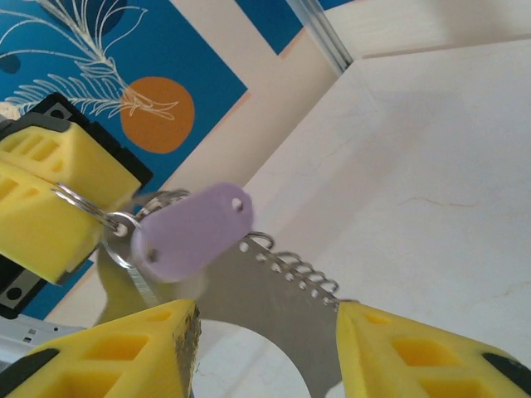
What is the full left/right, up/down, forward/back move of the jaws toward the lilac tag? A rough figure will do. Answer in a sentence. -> The fingertips need to go 0.03 m left, 0.01 m up and 0.03 m forward.
